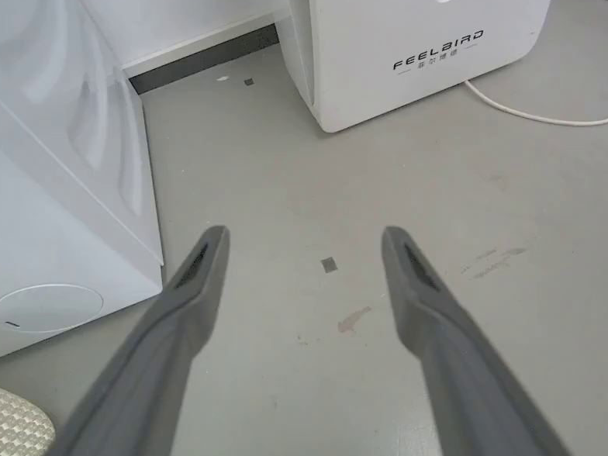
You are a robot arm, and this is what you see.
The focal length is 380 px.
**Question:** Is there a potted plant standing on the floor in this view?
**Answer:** No, there is not.

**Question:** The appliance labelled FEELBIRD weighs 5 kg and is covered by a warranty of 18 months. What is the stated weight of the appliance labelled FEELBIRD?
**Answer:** The appliance labelled FEELBIRD weighs 5 kg.

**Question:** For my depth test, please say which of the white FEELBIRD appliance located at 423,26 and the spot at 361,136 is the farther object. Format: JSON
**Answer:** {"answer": "spot at 361,136"}

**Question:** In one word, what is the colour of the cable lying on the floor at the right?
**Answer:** White

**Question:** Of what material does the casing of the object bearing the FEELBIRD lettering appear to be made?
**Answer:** The casing appears to be made of smooth plastic.

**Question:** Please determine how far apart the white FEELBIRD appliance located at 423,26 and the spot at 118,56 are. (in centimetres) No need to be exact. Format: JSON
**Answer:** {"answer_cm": 61}

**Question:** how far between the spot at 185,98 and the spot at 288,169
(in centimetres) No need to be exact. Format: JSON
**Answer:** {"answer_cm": 34}

